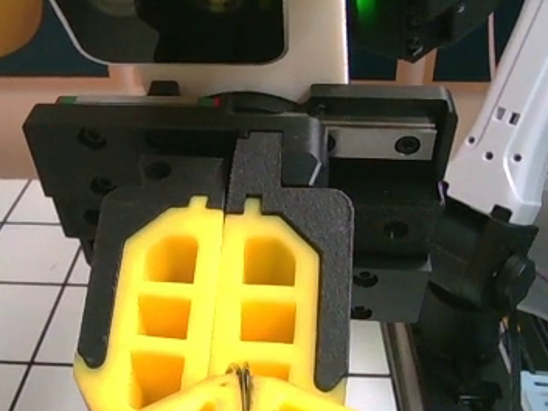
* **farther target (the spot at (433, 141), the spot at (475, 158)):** the spot at (475, 158)
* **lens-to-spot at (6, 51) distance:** 72.9 centimeters
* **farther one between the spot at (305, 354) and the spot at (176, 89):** the spot at (176, 89)
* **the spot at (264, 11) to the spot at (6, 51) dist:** 71.4 centimeters
